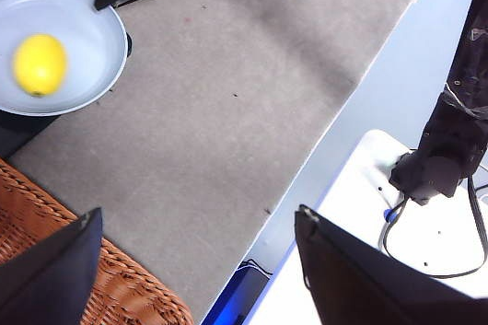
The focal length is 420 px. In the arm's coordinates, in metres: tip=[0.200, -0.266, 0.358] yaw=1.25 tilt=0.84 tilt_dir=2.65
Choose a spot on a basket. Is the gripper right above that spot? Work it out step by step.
Basket: at (8, 218)
Spot straight below the gripper: (143, 307)
Offset right in the image ≈ -0.145 m
Offset up in the image ≈ 0.088 m
Image right, in the arm's axes = (cos(yaw), sin(yaw)) = (cos(1.25), sin(1.25)) = (0.315, 0.949)
Image up, in the arm's axes = (-sin(yaw), cos(yaw)) = (-0.949, 0.315)
Move = offset right * image right + offset up * image up = -0.145 * (0.315, 0.949) + 0.088 * (-0.949, 0.315) = (-0.129, -0.110) m
Goal = tip + move = (0.200, -0.266) + (-0.129, -0.110) = (0.071, -0.376) m
Distance to move = sqrt((-0.129)^2 + (-0.110)^2) = 0.170 m
Lined up (within 0.02 m)? 0.170 >= 0.02, so no
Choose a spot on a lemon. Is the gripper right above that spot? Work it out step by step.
Lemon: at (40, 64)
Spot straight below the gripper: (143, 307)
Offset right in the image ≈ -0.135 m
Offset up in the image ≈ 0.261 m
Image right, in the arm's axes = (cos(yaw), sin(yaw)) = (cos(1.25), sin(1.25)) = (0.315, 0.949)
Image up, in the arm's axes = (-sin(yaw), cos(yaw)) = (-0.949, 0.315)
Move = offset right * image right + offset up * image up = -0.135 * (0.315, 0.949) + 0.261 * (-0.949, 0.315) = (-0.290, -0.046) m
Goal = tip + move = (0.200, -0.266) + (-0.290, -0.046) = (-0.090, -0.312) m
Distance to move = sqrt((-0.290)^2 + (-0.046)^2) = 0.294 m
Lined up (within 0.02 m)? 0.294 >= 0.02, so no
